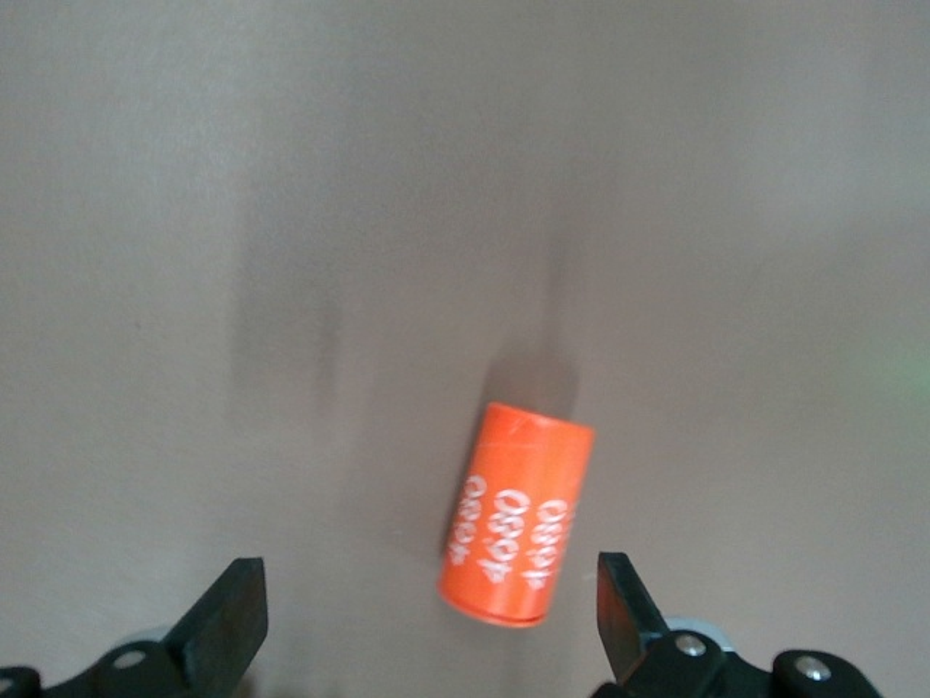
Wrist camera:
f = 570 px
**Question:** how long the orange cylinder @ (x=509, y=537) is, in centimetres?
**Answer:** 8.1 centimetres.

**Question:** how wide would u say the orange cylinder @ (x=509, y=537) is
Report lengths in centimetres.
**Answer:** 4.5 centimetres.

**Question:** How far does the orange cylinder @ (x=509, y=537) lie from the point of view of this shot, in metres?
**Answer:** 0.213 metres.

